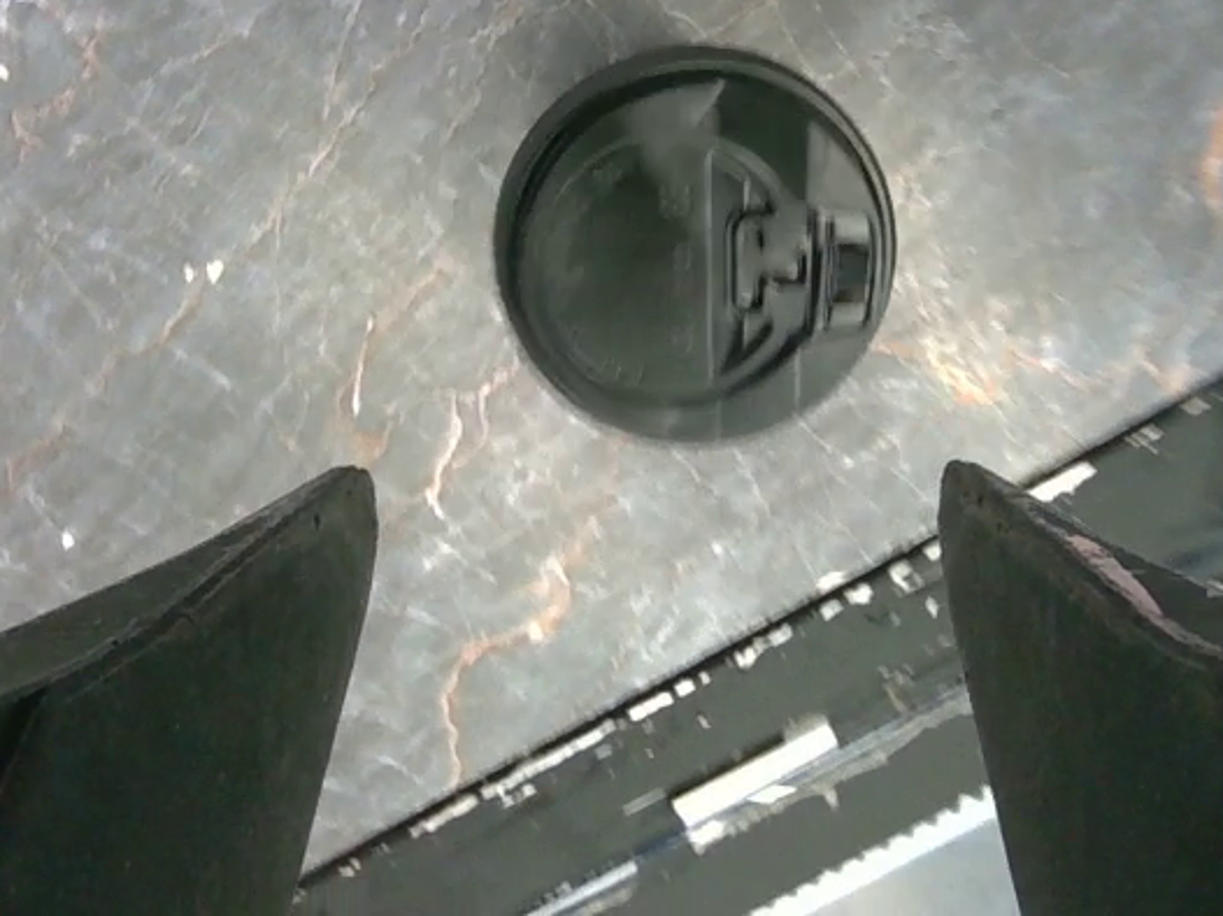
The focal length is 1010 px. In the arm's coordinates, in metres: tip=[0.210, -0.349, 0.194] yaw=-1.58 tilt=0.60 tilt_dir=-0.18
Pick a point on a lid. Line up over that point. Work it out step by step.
Lid: pixel (694, 240)
Where the gripper would land: (615, 347)
Error right in the picture ~ 0.017 m
Error up in the picture ~ 0.023 m
Picture right, in the arm's axes = (cos(yaw), sin(yaw)) = (cos(-1.58), sin(-1.58)) = (-0.009, -1.000)
Picture up, in the arm's axes = (-sin(yaw), cos(yaw)) = (1.000, -0.009)
Move = error right * picture right + error up * picture up = 0.017 * (-0.009, -1.000) + 0.023 * (1.000, -0.009) = (0.023, -0.017) m
Target = tip + move = (0.210, -0.349) + (0.023, -0.017) = (0.233, -0.366) m
Distance to move = sqrt(0.023**2 + (-0.017)**2) = 0.029 m
Already lined up (within 0.02 m)? 0.029 >= 0.02, so no
